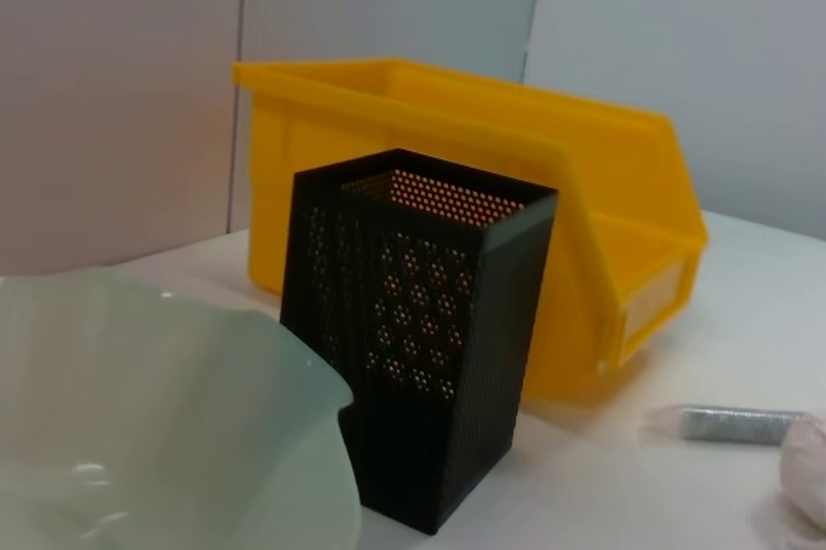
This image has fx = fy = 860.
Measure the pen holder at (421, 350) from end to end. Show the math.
Actual size ≈ 13.2 cm
Edges: (366, 506), (431, 157)
Size in pixels = √((431 - 366)² + (506 - 157)²) = 355 px
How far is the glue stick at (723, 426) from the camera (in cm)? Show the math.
Actual size ≈ 1.6 cm
Edges: (722, 444), (725, 407)
Size in pixels = √((725 - 722)² + (444 - 407)²) = 37 px
Depth = focal length · actual size / size in pixels = 860 · 1.6 / 37 = 37.2 cm
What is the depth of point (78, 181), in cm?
44.2
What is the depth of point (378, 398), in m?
0.29
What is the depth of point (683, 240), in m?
0.46
